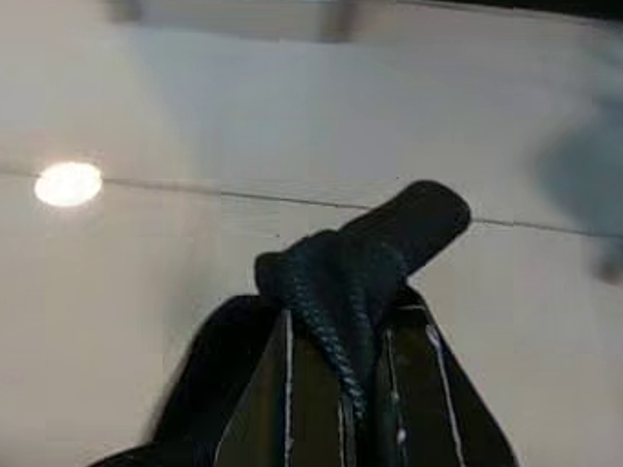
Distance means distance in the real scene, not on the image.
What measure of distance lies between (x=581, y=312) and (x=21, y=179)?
72.7 cm

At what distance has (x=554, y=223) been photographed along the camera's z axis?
987 mm

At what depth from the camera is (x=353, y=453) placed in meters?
0.072

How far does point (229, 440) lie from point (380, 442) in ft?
0.050

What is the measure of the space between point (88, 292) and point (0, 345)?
113mm

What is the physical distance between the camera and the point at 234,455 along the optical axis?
0.072 meters

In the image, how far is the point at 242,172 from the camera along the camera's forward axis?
97.4 centimetres

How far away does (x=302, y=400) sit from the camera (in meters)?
0.074

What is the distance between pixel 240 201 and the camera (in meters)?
0.952

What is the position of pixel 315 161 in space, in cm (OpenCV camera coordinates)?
(0.4, -9.8, 99.8)

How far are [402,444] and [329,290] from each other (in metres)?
0.021

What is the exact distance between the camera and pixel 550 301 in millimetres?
917

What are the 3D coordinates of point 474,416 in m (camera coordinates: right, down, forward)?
(0.017, 0.019, 0.077)

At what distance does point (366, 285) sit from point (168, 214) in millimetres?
875

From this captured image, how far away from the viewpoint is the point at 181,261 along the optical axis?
2.964 feet

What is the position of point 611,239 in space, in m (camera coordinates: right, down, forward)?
(0.395, 0.008, 0.989)

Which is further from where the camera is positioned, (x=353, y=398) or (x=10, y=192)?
(x=10, y=192)

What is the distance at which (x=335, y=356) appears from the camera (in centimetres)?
7.9

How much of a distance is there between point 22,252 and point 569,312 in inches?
26.33
